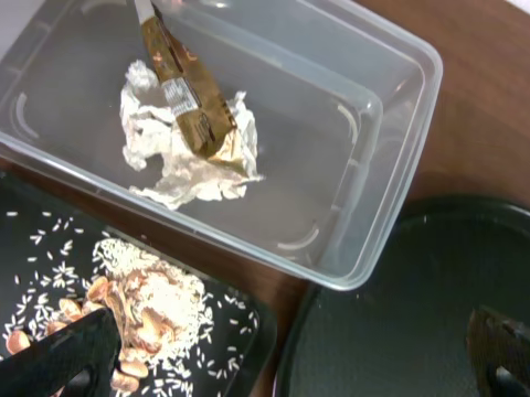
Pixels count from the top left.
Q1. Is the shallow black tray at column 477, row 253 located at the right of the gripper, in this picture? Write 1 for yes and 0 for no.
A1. 1

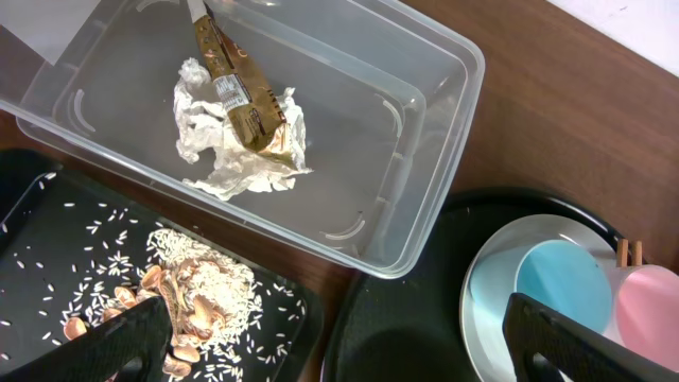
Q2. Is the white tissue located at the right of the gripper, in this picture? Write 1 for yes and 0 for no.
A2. 0

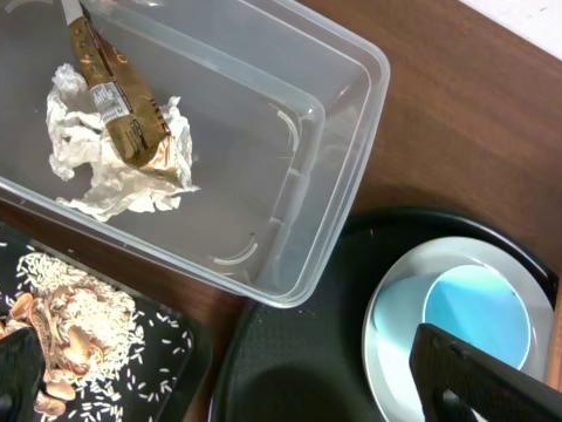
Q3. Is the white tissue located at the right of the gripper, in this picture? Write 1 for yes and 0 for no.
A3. 0

